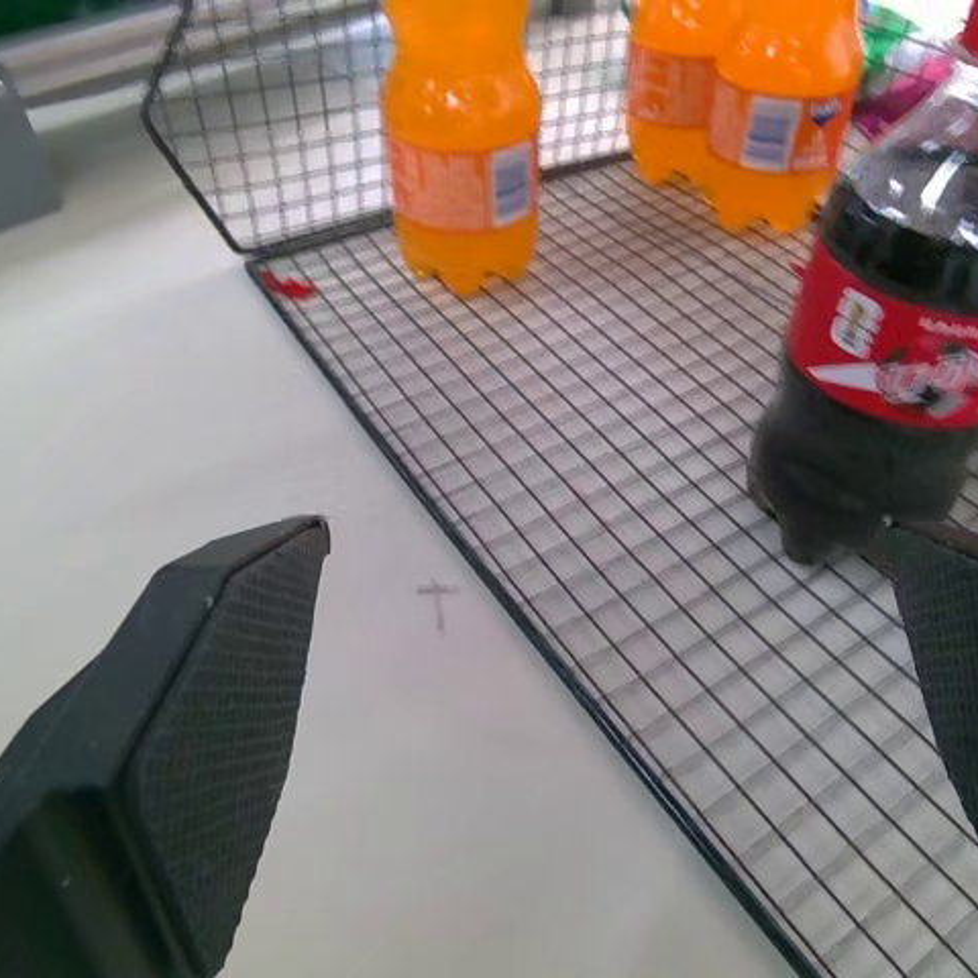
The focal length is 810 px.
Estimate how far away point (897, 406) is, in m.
0.201
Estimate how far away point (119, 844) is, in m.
0.056
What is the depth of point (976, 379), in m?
0.192
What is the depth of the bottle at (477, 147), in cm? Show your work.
True span ≈ 5.8 cm
Edges: (388, 147), (536, 147)
Span in pixels = 536 - 388 = 148 px
Depth = focal length × true span / span in pixels = 810 × 5.8 / 148 = 31.7 cm
